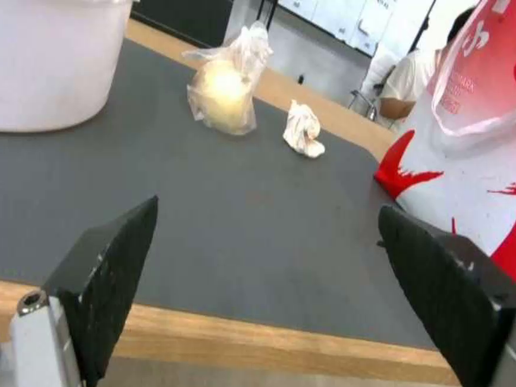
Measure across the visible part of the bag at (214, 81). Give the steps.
Physical size ≈ 8.9 cm
Edge pixels: (189, 85), (260, 76)
Size in the image = √((260 - 189)² + (85 - 76)²) = 72 px
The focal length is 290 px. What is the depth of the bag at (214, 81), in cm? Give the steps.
Depth = focal length × physical size / size in the image = 290 × 8.9 / 72 = 35.8 cm
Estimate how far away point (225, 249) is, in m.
0.231
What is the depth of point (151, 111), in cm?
32.6
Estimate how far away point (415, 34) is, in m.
3.294
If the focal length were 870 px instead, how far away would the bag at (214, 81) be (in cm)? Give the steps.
Depth = focal length × physical size / size in the image = 870 × 8.9 / 72 = 107.5 cm
